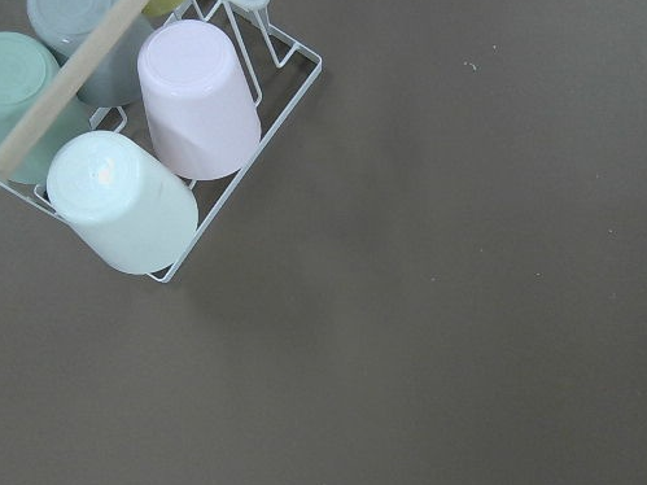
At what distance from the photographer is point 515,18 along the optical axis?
0.523 m

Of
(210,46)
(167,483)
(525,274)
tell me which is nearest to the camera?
(210,46)

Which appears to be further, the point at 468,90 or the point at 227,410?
the point at 468,90

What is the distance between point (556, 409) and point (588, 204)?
0.540 feet

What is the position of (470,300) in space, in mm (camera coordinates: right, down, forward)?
(115, 45, 478)

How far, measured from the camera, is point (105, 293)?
47.6 centimetres

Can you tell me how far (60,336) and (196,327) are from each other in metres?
0.107

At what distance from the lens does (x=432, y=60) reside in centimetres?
51.5

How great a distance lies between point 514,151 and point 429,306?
0.147m

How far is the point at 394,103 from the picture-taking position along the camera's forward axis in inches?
19.98

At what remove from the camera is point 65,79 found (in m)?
0.332

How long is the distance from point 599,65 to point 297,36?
257mm

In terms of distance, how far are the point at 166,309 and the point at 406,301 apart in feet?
0.622

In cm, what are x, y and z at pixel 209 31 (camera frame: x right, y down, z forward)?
(-6.8, -12.5, 35.7)

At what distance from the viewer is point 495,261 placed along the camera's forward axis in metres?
0.484

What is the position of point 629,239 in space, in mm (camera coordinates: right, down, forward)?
(244, -3, 489)

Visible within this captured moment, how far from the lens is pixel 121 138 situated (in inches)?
13.48

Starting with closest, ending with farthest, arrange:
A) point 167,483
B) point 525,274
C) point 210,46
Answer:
point 210,46 → point 167,483 → point 525,274

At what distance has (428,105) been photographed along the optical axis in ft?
1.665

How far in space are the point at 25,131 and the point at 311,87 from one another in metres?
0.249

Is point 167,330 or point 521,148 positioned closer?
point 167,330

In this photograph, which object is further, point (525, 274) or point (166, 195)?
point (525, 274)

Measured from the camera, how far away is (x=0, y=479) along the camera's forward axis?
1.474 ft
